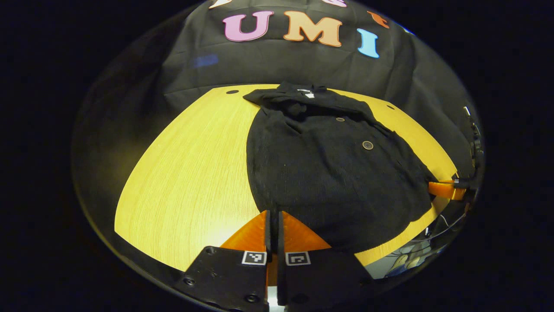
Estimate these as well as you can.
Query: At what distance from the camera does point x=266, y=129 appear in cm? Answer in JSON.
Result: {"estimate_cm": 24.3}
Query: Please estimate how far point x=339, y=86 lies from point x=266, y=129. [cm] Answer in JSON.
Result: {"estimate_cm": 75.4}
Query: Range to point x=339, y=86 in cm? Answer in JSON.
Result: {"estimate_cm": 68.6}
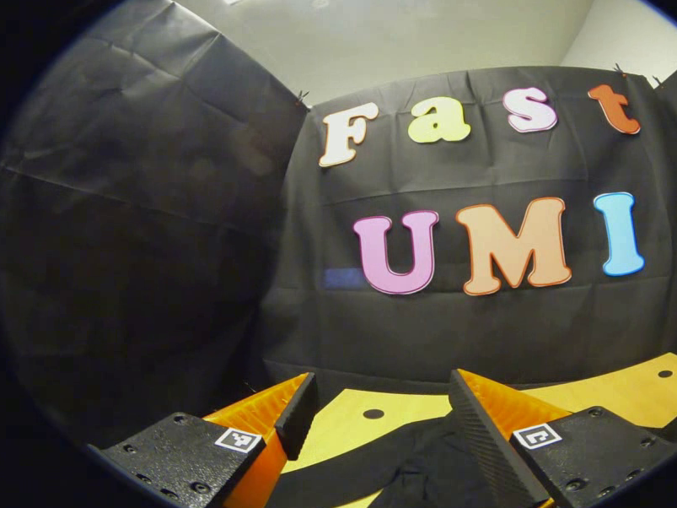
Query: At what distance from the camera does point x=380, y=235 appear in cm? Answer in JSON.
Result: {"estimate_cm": 86.4}
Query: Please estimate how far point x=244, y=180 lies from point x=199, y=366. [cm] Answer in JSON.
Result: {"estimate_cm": 67.9}
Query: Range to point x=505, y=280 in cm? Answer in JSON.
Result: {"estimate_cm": 63.8}
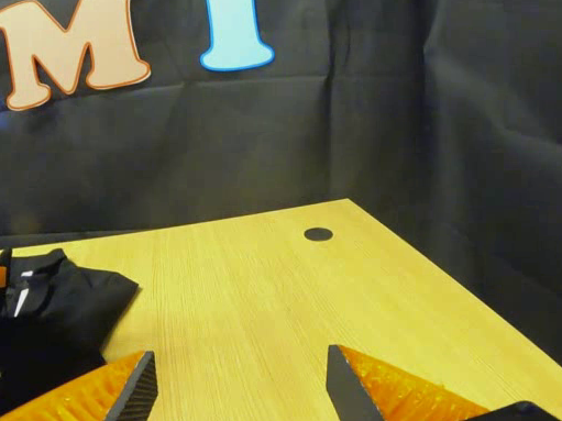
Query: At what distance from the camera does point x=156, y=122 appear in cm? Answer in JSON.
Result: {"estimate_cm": 76.3}
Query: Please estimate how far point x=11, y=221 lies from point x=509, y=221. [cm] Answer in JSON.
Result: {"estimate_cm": 121.2}
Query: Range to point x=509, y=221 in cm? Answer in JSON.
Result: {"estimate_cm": 68.4}
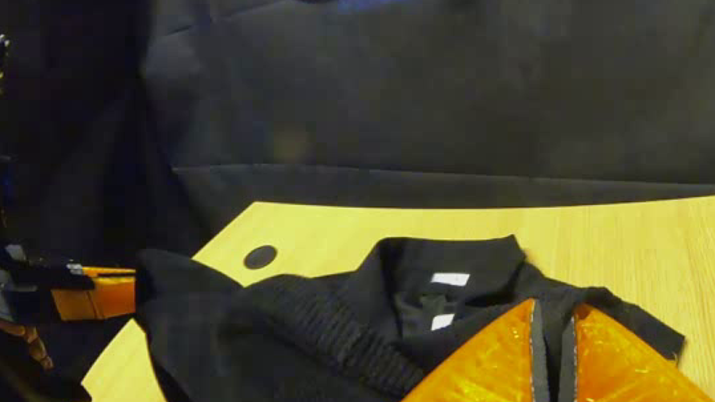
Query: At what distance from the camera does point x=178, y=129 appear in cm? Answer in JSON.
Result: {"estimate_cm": 109.6}
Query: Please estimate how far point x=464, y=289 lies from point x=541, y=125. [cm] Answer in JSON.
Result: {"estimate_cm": 31.9}
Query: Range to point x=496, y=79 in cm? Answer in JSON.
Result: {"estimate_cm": 57.3}
